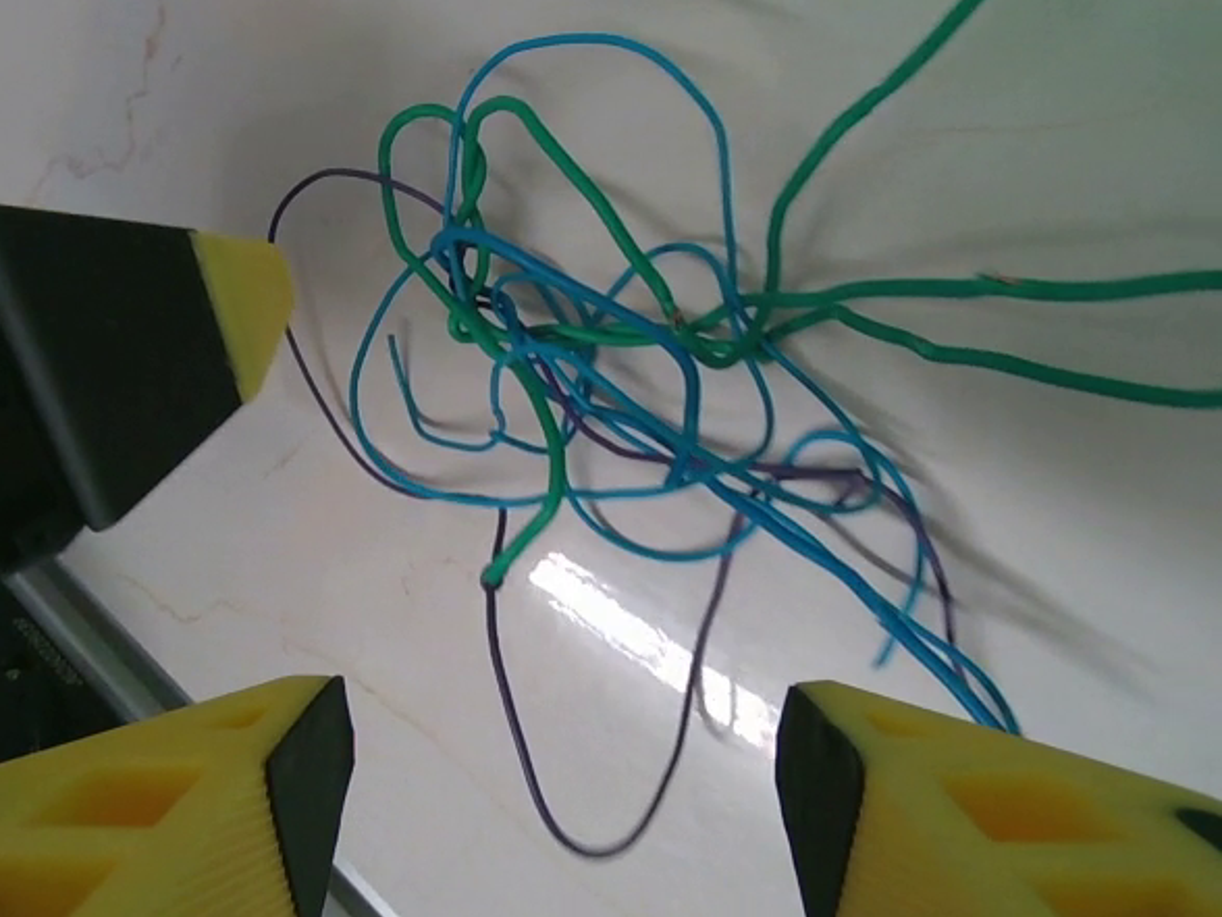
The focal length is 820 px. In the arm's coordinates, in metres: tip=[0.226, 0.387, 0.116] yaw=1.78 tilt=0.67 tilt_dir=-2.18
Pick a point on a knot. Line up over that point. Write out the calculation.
Knot: pixel (576, 364)
Spot straight below the gripper: (779, 579)
Gap right in the picture ≈ -0.047 m
Gap up in the picture ≈ 0.049 m
Picture right, in the arm's axes = (cos(yaw), sin(yaw)) = (cos(1.78), sin(1.78)) = (-0.208, 0.978)
Picture up, in the arm's axes = (-sin(yaw), cos(yaw)) = (-0.978, -0.208)
Move = gap right × picture right + gap up × picture up = -0.047 × (-0.208, 0.978) + 0.049 × (-0.978, -0.208) = (-0.038, -0.056) m
Target = tip + move = (0.226, 0.387) + (-0.038, -0.056) = (0.188, 0.331) m
Length of the move = √((-0.038)² + (-0.056)²) = 0.068 m
Lined up to begin with (within 0.02 m)? 0.068 ≥ 0.02, so no
